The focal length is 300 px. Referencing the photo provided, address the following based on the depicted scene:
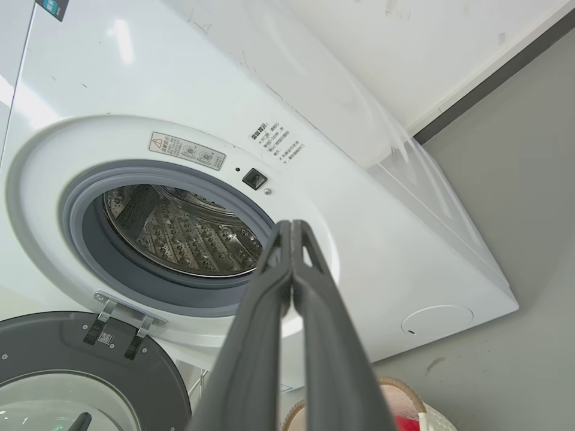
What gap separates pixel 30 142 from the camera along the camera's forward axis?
31.8 centimetres

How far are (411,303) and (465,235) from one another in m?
0.142

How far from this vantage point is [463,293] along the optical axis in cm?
44.0

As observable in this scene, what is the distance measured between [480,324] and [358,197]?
0.364m

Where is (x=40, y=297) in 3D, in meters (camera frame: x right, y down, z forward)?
(-0.462, 0.154, 0.539)

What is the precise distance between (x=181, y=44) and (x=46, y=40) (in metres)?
0.122

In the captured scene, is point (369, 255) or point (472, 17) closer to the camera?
point (369, 255)

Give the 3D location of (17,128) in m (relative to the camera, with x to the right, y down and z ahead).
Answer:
(-0.289, -0.093, 0.304)

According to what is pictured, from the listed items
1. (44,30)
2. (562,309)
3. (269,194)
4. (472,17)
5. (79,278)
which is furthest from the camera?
(472,17)

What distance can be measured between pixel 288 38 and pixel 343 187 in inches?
11.17

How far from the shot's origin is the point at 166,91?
265mm

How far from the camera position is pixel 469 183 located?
708 mm

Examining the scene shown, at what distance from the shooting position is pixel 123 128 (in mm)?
312

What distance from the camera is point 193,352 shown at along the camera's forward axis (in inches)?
24.85

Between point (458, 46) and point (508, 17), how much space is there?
0.391ft

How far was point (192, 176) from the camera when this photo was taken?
0.350 meters

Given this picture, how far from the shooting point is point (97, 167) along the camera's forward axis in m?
0.351

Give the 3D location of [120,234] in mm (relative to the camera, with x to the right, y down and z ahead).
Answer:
(-314, 35, 550)

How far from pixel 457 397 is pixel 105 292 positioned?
0.647 metres

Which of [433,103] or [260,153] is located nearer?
[260,153]

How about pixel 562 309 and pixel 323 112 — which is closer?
pixel 323 112

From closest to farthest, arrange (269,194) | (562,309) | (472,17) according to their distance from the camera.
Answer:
(269,194), (562,309), (472,17)

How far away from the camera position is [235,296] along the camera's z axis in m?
0.555
